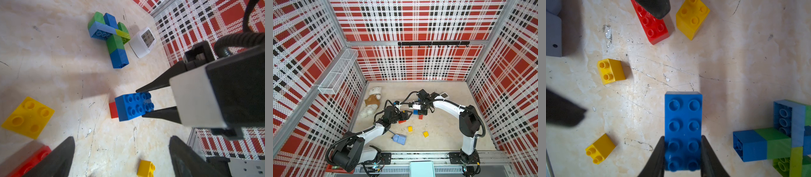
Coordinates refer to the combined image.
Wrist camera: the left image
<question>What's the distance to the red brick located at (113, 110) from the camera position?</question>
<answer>9.0 in</answer>
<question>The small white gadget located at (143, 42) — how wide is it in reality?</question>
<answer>3.0 in</answer>
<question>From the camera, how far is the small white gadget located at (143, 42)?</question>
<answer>13.9 in</answer>
